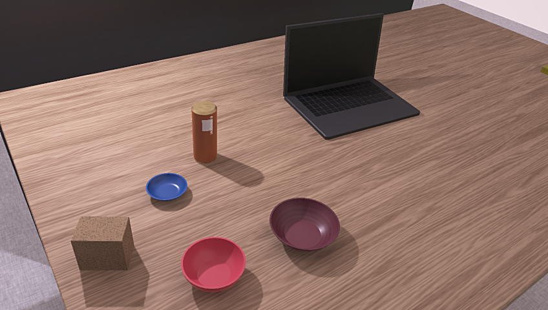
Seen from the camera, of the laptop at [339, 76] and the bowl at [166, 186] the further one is the laptop.
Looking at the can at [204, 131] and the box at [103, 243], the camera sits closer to the box.
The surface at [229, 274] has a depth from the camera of 73.1 cm.
